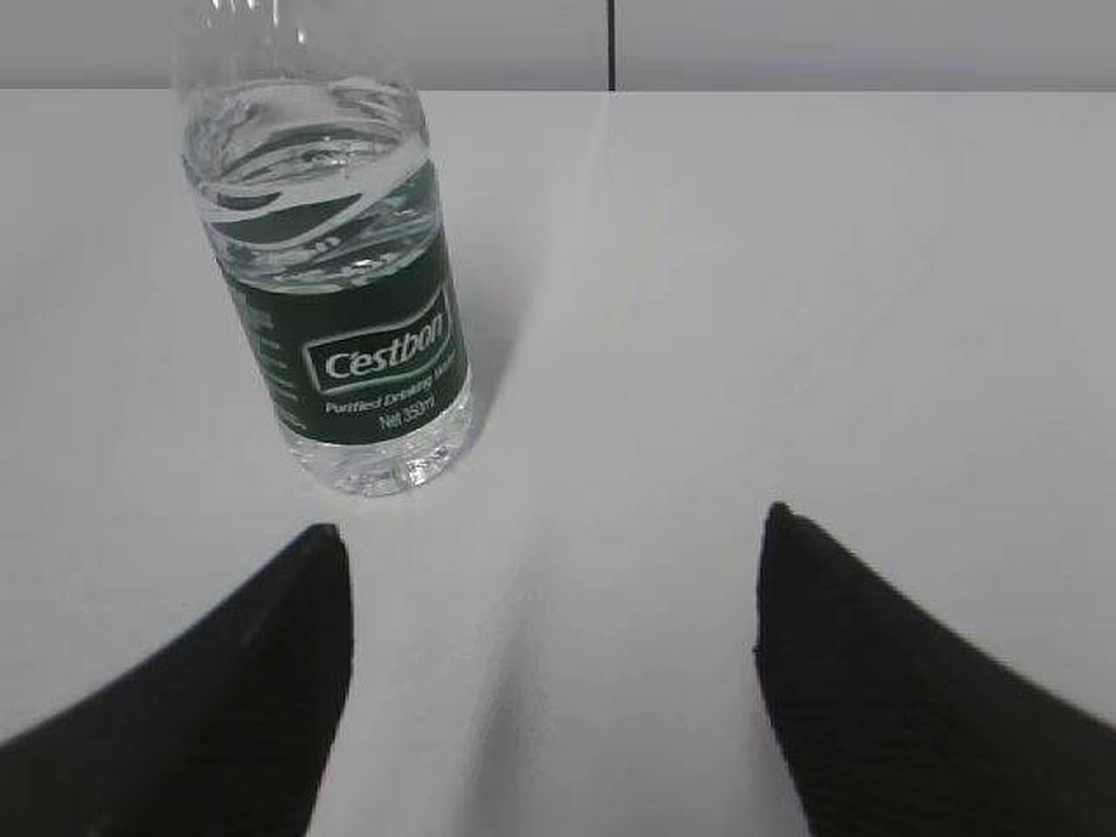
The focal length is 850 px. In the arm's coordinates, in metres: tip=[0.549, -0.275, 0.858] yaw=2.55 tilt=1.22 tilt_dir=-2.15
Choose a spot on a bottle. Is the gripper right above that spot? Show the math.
Bottle: pixel (333, 290)
Where the gripper would land: (571, 825)
Offset right in the picture ≈ -0.054 m
Offset up in the picture ≈ 0.101 m
Picture right, in the arm's axes = (cos(yaw), sin(yaw)) = (cos(2.55), sin(2.55)) = (-0.830, 0.558)
Picture up, in the arm's axes = (-sin(yaw), cos(yaw)) = (-0.558, -0.830)
Move = offset right * picture right + offset up * picture up = -0.054 * (-0.830, 0.558) + 0.101 * (-0.558, -0.830) = (-0.012, -0.114) m
Target = tip + move = (0.549, -0.275) + (-0.012, -0.114) = (0.537, -0.389) m
Length of the move = sqrt((-0.012)^2 + (-0.114)^2) = 0.115 m
Lined up (within 0.02 m)? 0.115 >= 0.02, so no
